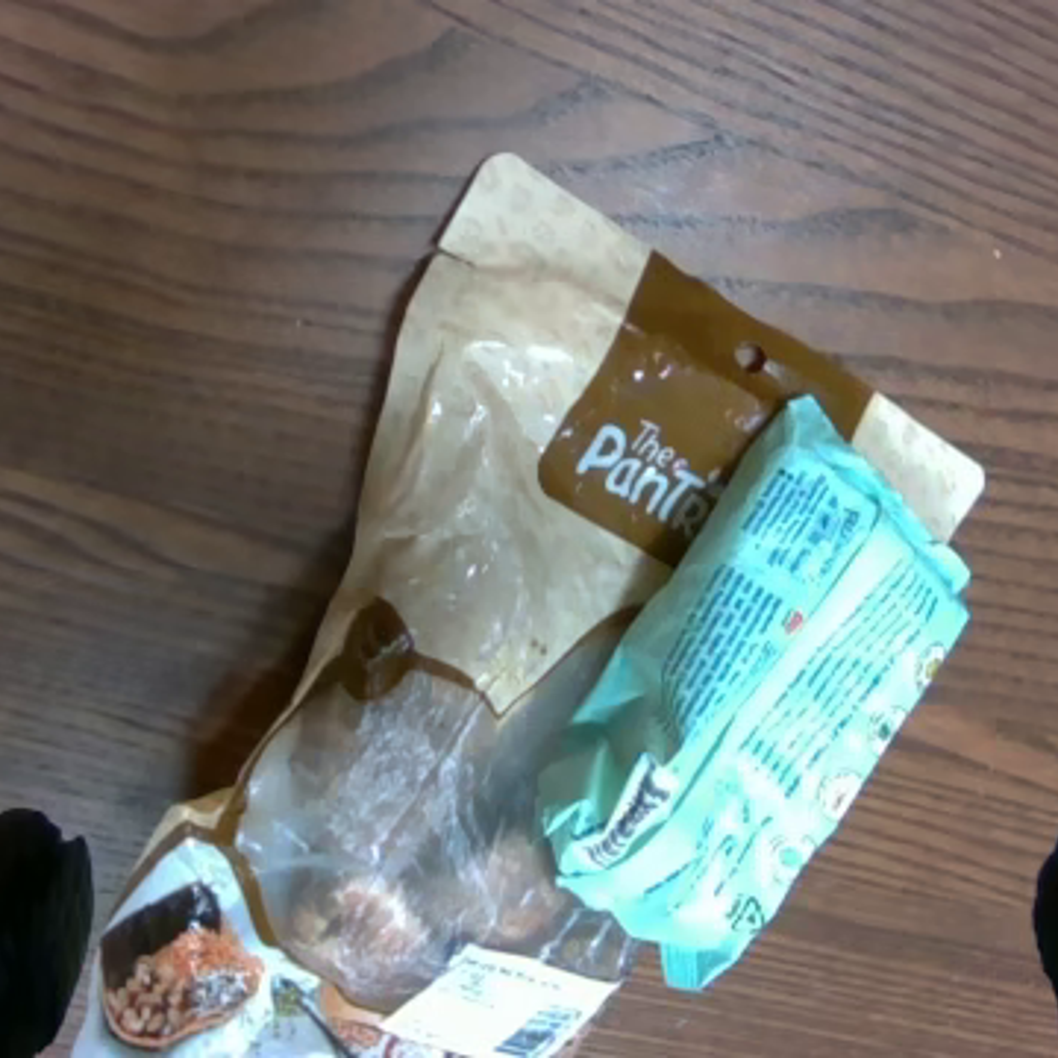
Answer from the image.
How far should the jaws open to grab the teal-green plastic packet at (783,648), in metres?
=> Around 0.07 metres
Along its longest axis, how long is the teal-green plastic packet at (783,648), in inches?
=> Around 5 inches
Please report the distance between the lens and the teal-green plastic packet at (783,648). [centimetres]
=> Around 21 centimetres
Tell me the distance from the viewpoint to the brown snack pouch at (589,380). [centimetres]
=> Around 21 centimetres
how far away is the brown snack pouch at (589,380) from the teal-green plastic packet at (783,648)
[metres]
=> Around 0.07 metres
